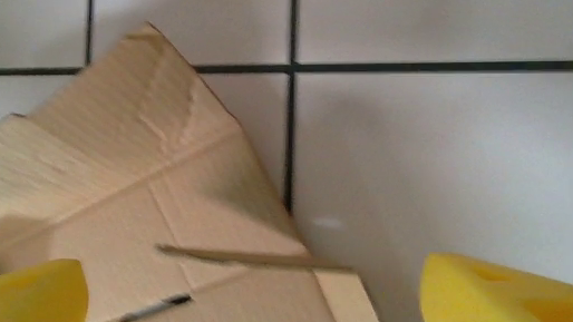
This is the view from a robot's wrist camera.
How far are the pincers' tips from the cardboard at pixel (132, 164)?
a. 4 inches b. 20 inches c. 9 inches
a
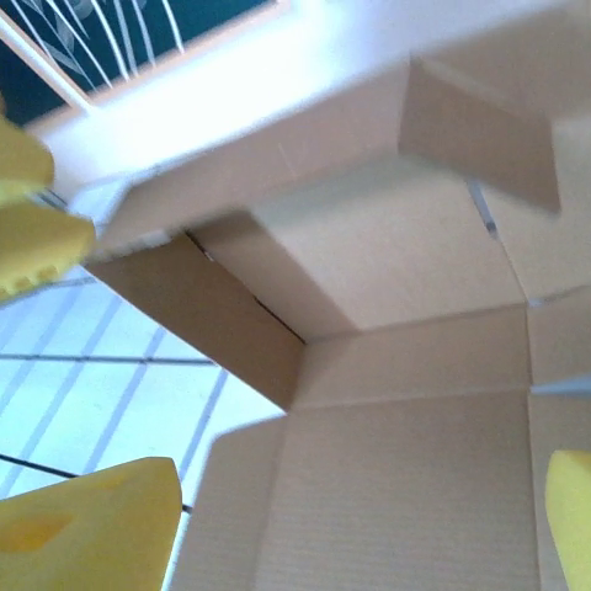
How far are the pincers' tips from the box at pixel (394, 296)?
a. 15 inches b. 7 inches
b
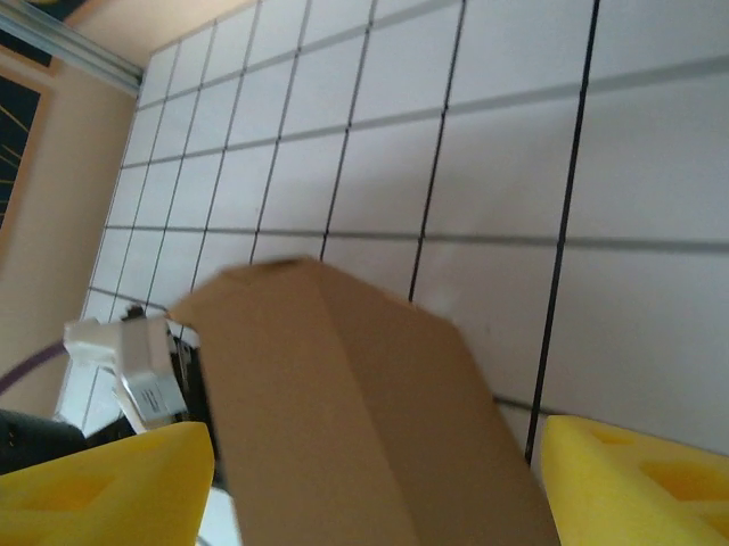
How far are the pincers' tips from the cardboard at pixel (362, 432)?
a. 4 inches b. 9 inches c. 18 inches d. 2 inches
d
